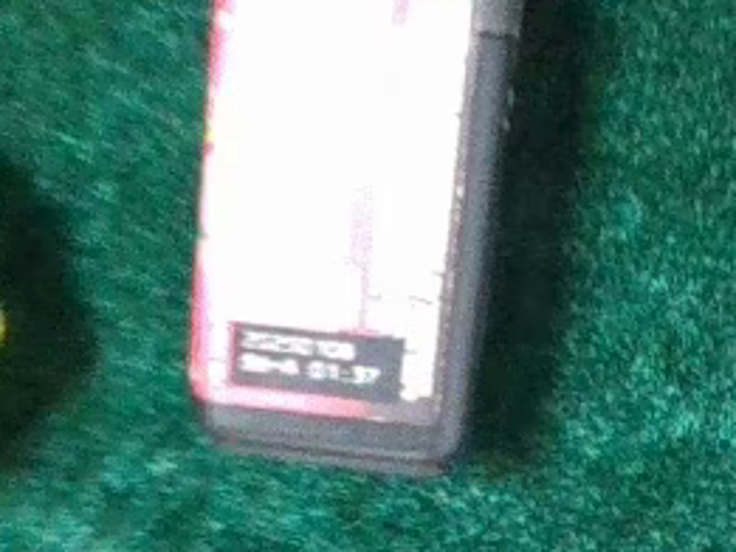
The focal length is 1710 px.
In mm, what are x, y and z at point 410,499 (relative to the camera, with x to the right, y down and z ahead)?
(7, 38, 289)

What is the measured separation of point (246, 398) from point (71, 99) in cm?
6.0

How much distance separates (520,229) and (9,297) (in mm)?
82

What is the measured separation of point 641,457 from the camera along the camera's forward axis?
289mm

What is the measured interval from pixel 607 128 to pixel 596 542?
71mm

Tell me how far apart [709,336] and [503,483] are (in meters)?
0.04

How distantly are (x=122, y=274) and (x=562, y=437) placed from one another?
0.08 m

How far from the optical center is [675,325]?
28.3 cm

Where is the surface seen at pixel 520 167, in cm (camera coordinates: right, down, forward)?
(2.5, -1.8, 27.6)

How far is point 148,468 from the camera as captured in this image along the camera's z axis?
28.6 centimetres

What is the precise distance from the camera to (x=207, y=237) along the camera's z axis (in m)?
0.24

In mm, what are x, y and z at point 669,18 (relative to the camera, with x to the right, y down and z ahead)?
(48, -41, 271)

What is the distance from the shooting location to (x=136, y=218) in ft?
0.91

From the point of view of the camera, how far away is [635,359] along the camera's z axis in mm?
285

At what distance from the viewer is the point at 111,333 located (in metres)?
0.28

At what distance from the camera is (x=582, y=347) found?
11.18 inches

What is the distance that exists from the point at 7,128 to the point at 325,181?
6.4cm

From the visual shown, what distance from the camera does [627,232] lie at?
0.28 metres
